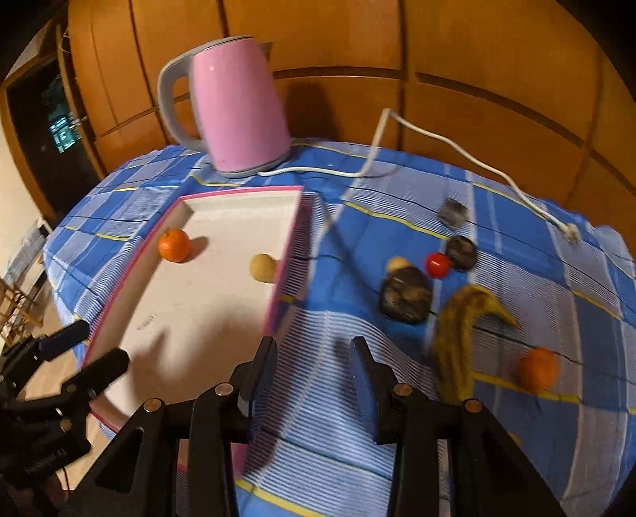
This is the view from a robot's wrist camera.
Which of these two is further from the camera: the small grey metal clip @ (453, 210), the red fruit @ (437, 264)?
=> the small grey metal clip
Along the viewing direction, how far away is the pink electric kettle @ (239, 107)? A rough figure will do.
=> 0.29 m
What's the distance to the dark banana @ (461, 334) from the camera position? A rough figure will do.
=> 0.16 m
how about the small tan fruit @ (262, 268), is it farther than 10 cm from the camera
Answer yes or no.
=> yes
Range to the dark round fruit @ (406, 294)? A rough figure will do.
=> 0.19 m
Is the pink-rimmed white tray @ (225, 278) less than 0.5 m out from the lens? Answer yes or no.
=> yes
